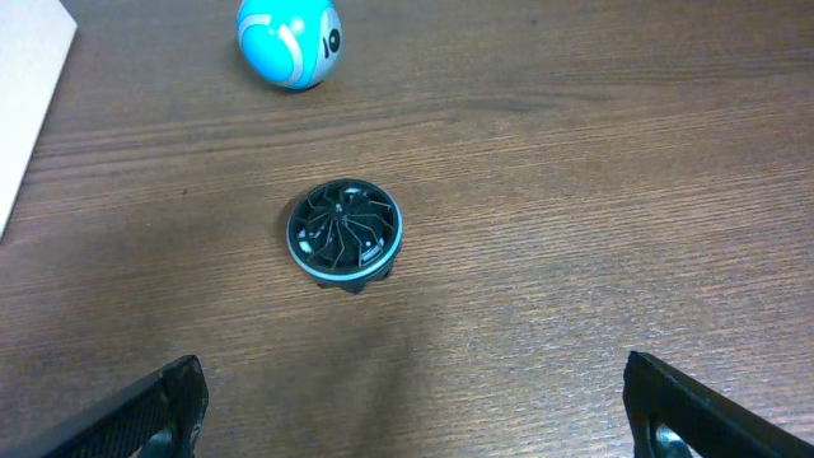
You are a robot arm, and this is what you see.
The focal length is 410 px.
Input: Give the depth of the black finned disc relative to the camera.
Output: 185 millimeters from the camera.
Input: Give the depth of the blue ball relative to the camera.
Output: 219 millimeters from the camera.
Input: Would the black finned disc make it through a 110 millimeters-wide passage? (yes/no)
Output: Yes
